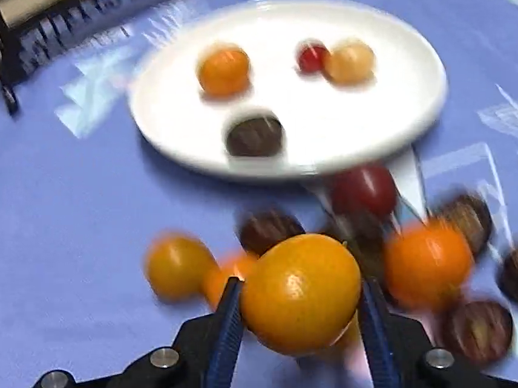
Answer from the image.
How wide is the pale yellow-brown fruit at (351,62) from the gripper's point of view? Answer: 4.0 cm.
Width of the big orange at (300,297) please. Answer: 3.3 cm.
Which of these two is further from the camera: the big orange at (300,297), the pale yellow-brown fruit at (351,62)? Answer: The pale yellow-brown fruit.
